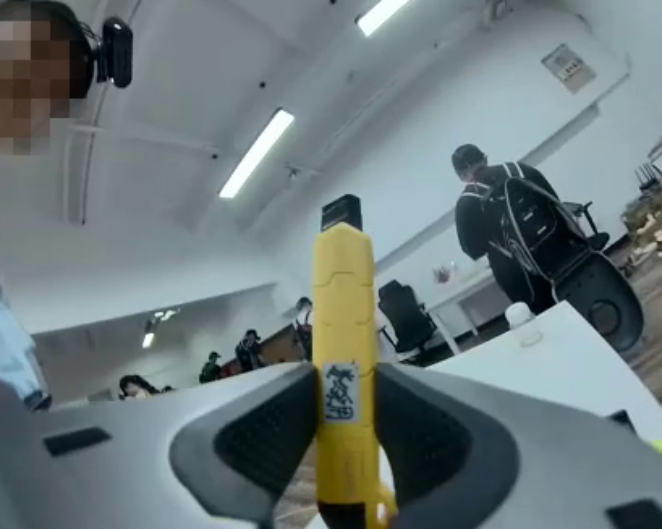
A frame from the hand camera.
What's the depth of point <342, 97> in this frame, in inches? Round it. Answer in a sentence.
Relative to the camera, point <342, 97> sits at a depth of 100 inches.
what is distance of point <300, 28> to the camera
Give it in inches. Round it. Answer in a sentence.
The depth of point <300, 28> is 65 inches.
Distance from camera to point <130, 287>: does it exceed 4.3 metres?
no
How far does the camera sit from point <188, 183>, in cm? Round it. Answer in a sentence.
The z-distance from the camera to point <188, 183> is 277 centimetres.
